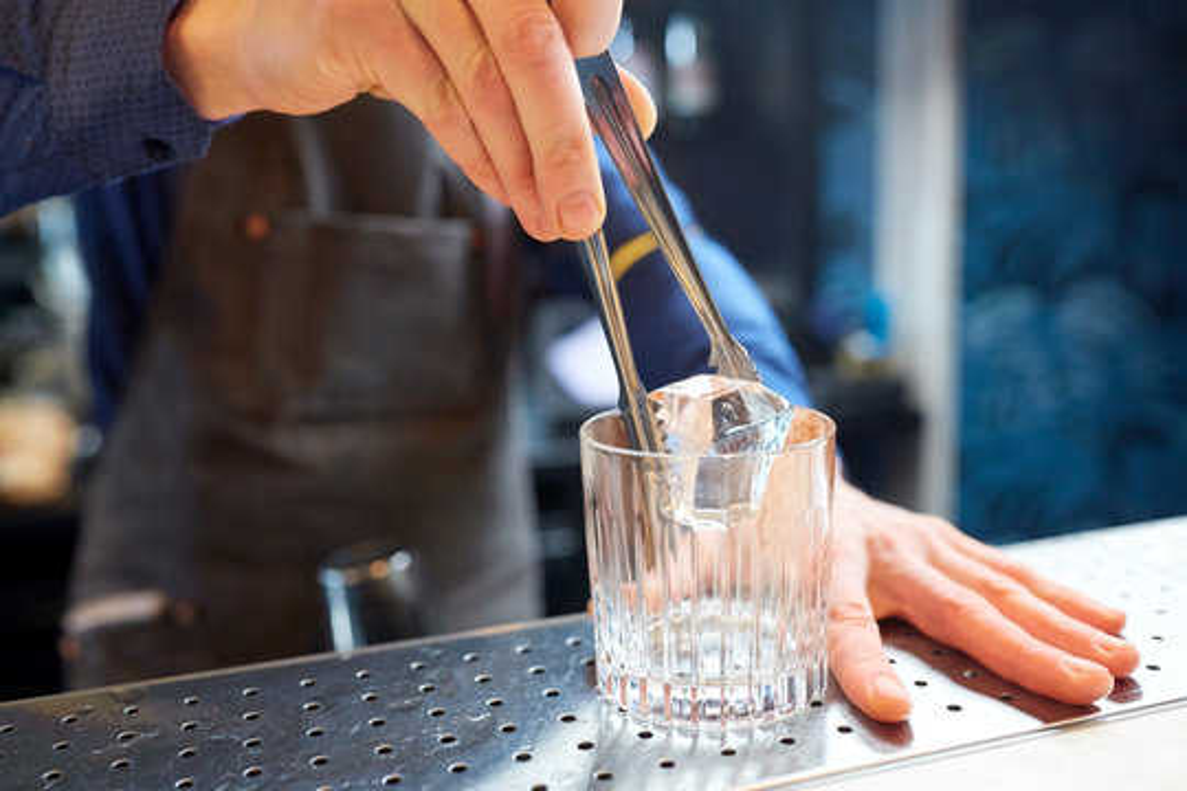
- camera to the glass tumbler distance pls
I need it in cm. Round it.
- About 57 cm
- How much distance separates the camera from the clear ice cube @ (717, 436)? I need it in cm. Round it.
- About 57 cm
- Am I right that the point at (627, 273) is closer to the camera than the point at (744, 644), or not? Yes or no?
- No
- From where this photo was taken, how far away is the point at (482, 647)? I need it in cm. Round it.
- About 66 cm
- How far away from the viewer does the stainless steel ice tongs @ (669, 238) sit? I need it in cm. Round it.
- About 57 cm
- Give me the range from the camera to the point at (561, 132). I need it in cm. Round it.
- About 56 cm
